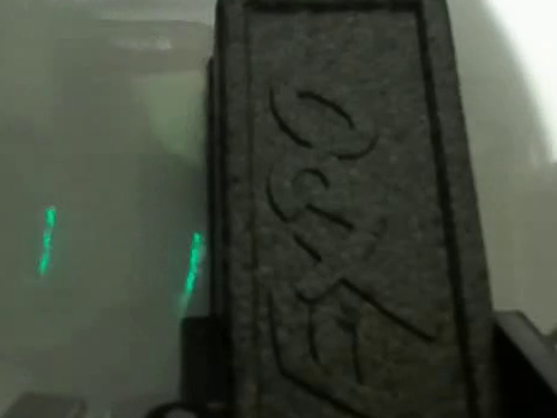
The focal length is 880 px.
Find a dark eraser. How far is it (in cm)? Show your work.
Position in the image: (347, 270)
Opposite edges: (214, 292), (484, 254)
Size in pixels = √((484 − 214)² + (292 − 254)²) = 273 px
Physical size ≈ 4.8 cm
Depth = focal length × physical size ÷ size in pixels = 880 × 4.8 ÷ 273 = 15.5 cm
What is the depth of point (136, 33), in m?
0.23
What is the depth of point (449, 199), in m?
0.16
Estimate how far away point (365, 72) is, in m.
0.17
